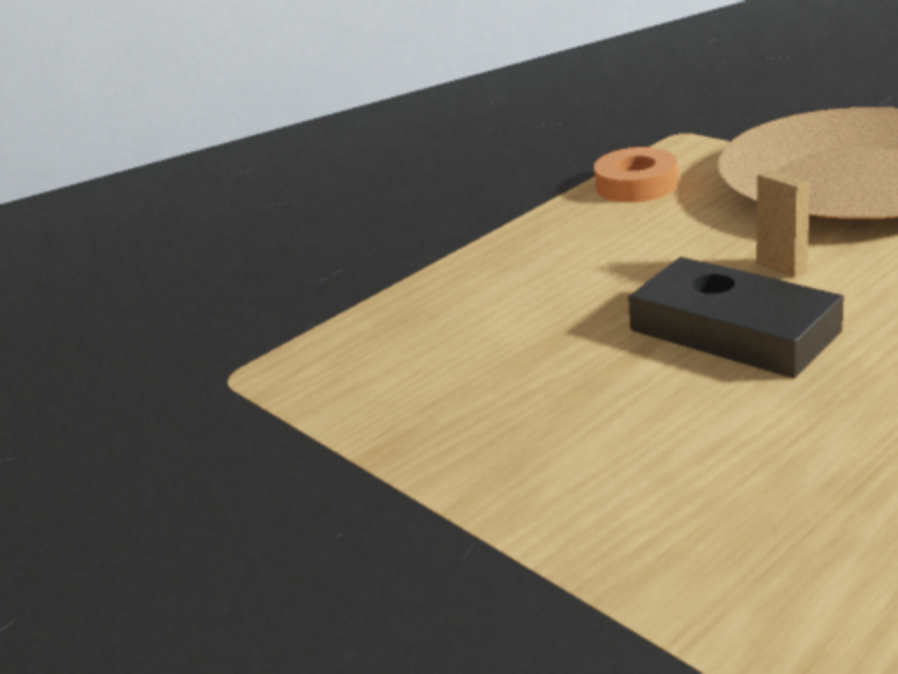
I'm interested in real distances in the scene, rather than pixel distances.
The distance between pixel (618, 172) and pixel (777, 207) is 0.18 m.
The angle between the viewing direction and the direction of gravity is 60 deg.
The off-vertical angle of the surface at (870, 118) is 62 deg.
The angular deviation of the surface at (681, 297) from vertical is 90 deg.
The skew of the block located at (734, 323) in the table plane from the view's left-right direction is 42 deg.
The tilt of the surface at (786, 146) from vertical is 67 deg.
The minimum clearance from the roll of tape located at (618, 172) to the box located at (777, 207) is 0.13 m.
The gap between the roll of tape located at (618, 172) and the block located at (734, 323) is 0.15 m.
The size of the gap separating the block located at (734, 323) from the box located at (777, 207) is 0.05 m.
